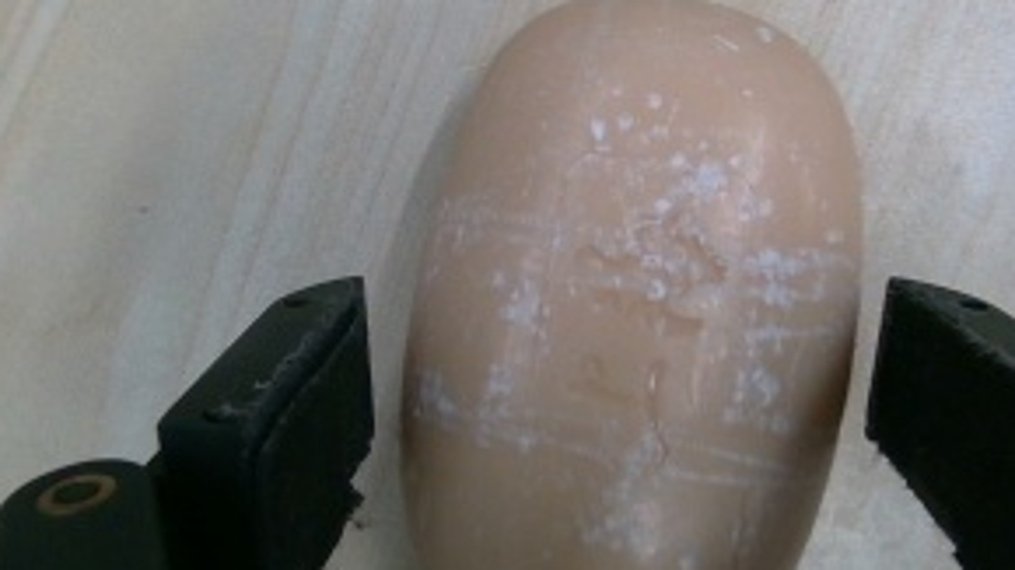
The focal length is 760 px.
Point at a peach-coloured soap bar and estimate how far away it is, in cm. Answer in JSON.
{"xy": [631, 333], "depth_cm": 9.2}
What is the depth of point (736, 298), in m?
0.092
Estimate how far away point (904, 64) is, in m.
0.119
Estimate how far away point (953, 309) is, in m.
0.084
